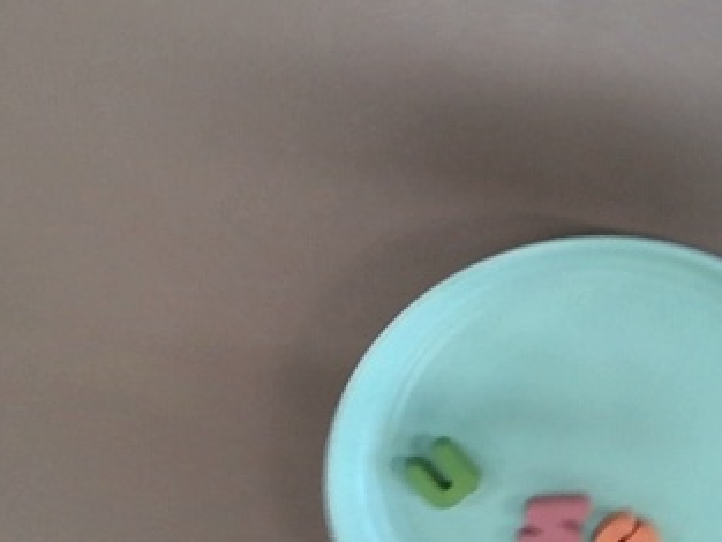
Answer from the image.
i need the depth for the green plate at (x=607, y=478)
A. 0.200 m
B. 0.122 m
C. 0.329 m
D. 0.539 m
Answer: C
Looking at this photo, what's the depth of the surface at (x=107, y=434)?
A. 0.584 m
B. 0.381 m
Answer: B
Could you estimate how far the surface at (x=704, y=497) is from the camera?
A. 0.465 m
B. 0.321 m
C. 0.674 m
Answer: B
